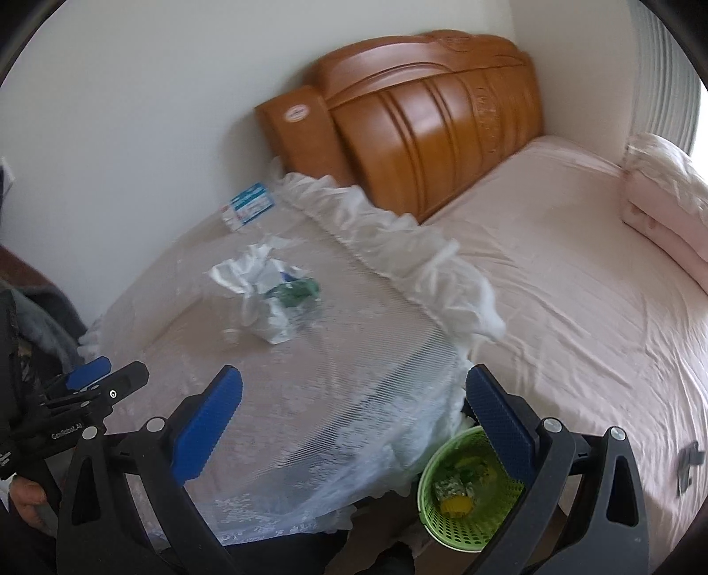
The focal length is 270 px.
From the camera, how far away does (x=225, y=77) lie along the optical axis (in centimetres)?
42.9

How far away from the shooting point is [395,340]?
0.283 meters

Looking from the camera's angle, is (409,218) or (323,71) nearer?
(409,218)

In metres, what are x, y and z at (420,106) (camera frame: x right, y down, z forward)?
(0.190, -0.521, 0.627)

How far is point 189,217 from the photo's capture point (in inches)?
22.59

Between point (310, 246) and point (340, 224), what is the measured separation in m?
0.058

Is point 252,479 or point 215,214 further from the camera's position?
point 215,214

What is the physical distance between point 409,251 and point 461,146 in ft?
2.190

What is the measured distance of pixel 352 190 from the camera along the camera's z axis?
1.424ft

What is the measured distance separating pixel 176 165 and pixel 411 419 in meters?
0.678

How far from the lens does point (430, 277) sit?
308mm

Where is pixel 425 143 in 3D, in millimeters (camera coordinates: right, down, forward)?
(203, -418, 675)

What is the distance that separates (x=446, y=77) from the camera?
2.094ft

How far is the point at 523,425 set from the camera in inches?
2.57

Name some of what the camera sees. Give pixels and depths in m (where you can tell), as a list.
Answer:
- green mesh wastebasket (447, 527)
- small clear cap (230, 335)
- pink bed (575, 274): 0.582 m

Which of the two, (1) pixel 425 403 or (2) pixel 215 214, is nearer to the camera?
(1) pixel 425 403

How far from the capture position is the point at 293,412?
258mm

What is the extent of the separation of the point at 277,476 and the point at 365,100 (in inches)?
29.73
